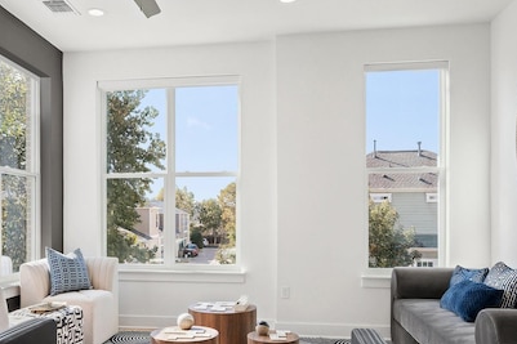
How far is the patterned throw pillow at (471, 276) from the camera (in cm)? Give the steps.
Edges: (451, 276), (488, 271)
Actual size: about 29.0 cm
Size in pixels = sqrt((488 - 451)^2 + (276 - 271)^2) = 37 px
Focal length: about 500 px
Depth = focal length * actual size / size in pixels = 500 * 29.0 / 37 = 391.9 cm
